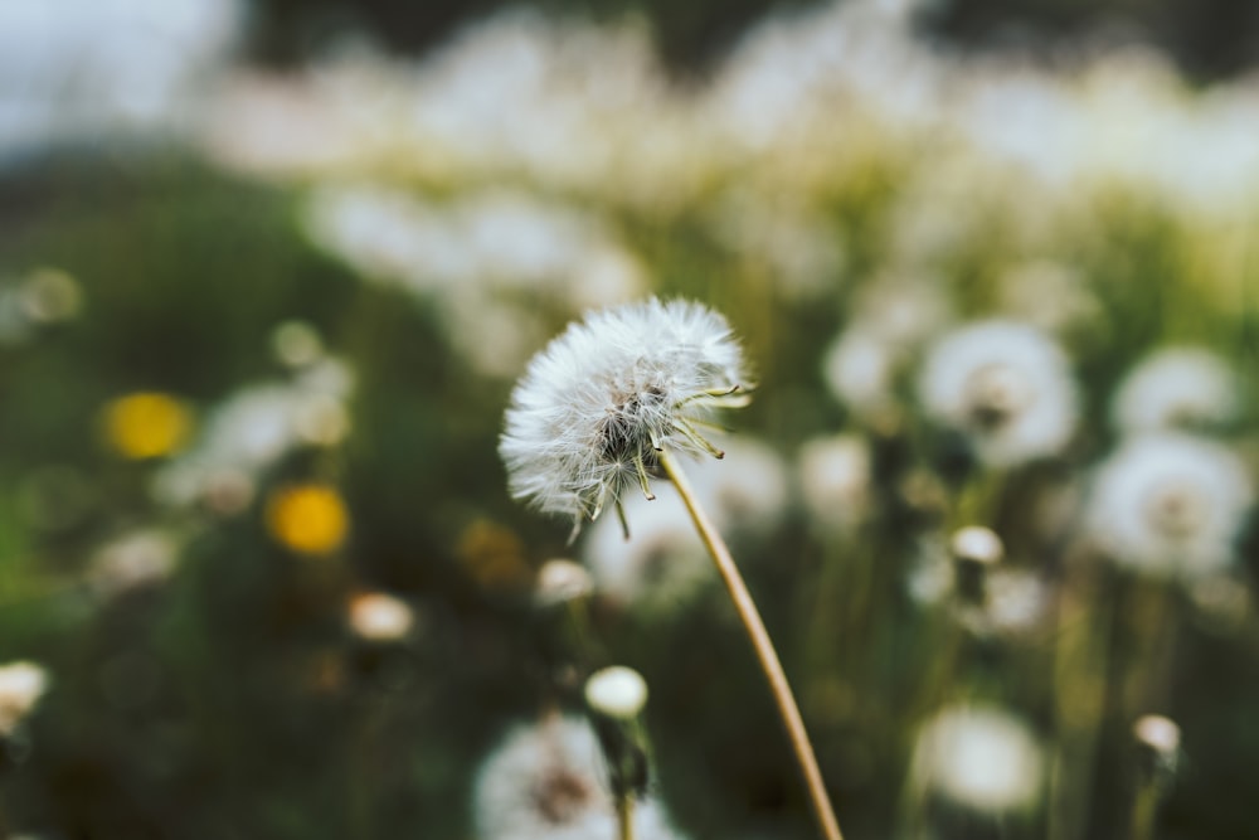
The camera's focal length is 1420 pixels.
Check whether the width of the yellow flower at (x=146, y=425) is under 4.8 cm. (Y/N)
Y

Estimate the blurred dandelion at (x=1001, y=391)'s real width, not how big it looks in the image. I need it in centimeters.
4.3 cm

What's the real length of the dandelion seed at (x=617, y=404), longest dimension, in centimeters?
4.5 cm

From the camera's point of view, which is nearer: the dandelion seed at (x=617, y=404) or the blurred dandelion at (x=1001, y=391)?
the dandelion seed

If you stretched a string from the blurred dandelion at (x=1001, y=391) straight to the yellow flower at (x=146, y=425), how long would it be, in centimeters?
33.0 cm

